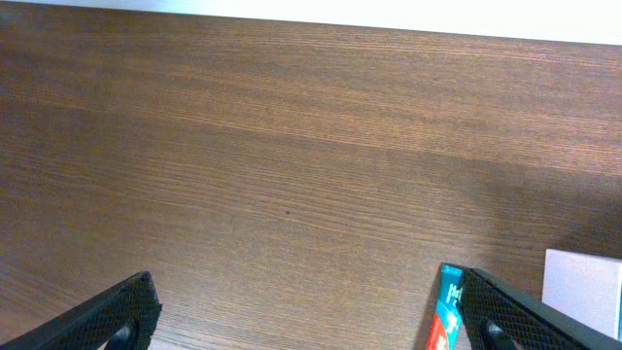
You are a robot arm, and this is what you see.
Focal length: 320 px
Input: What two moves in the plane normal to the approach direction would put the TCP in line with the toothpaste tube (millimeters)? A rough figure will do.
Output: Aiming the tool tip at the toothpaste tube without moving forward requires 141 mm to the right and 202 mm down.
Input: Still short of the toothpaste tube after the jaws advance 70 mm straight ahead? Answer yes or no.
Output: Yes.
